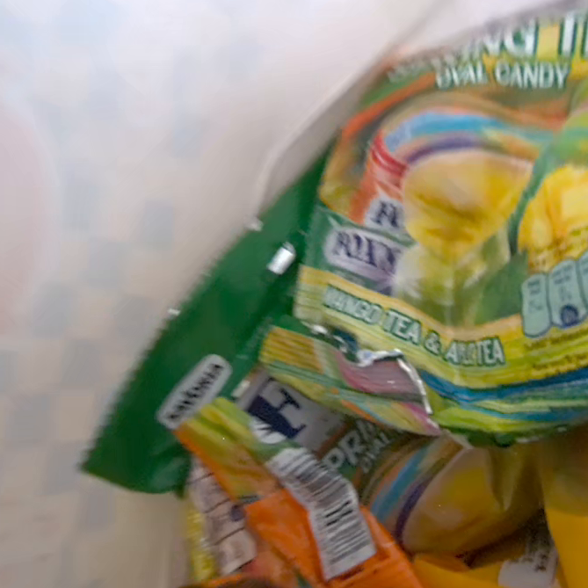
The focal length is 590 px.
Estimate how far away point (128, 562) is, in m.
0.170
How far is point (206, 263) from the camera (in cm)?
17.4
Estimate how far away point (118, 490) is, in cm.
16.4
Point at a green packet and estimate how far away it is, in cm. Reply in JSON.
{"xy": [518, 255], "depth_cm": 12.8}
